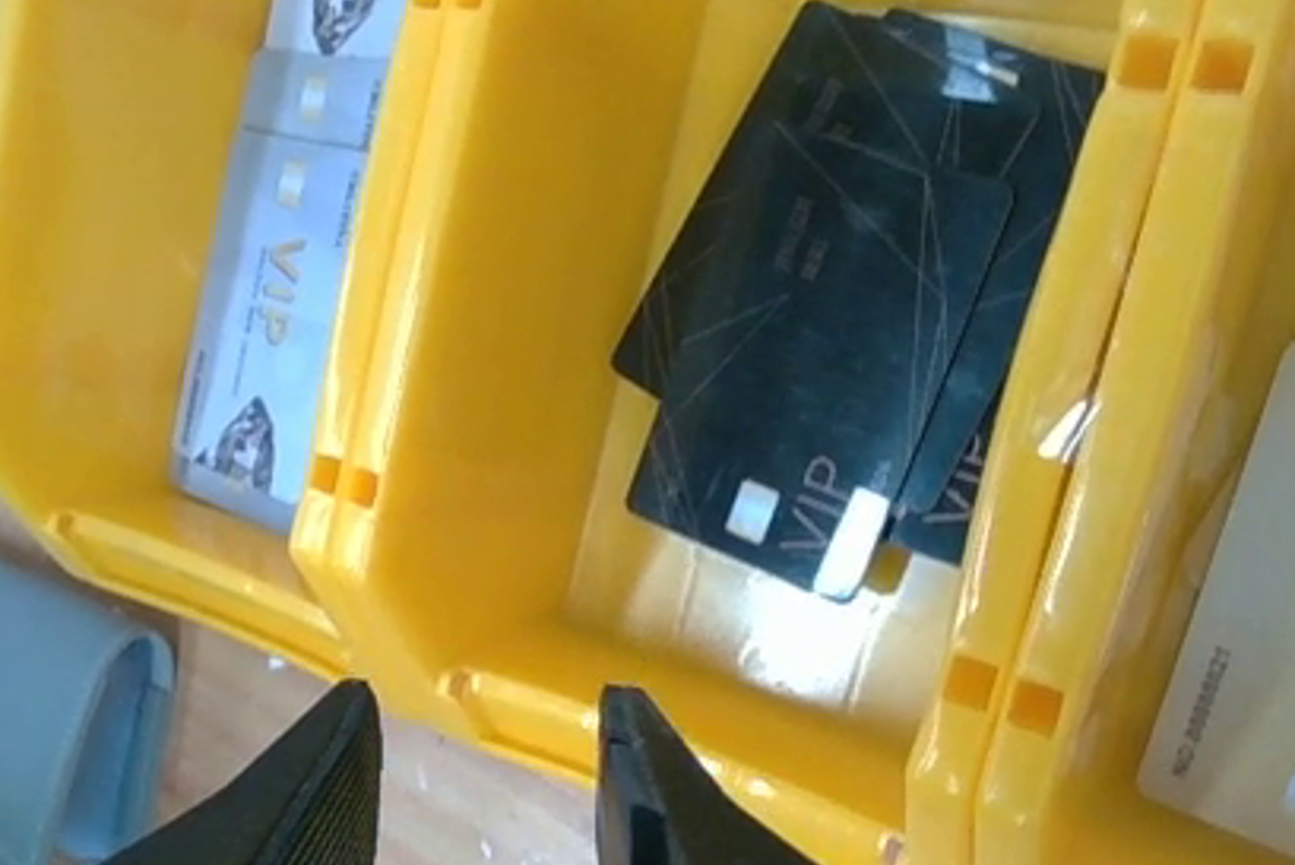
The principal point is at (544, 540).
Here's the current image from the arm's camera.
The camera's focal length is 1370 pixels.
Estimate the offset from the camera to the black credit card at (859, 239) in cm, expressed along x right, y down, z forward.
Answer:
(6.1, -5.8, 26.3)
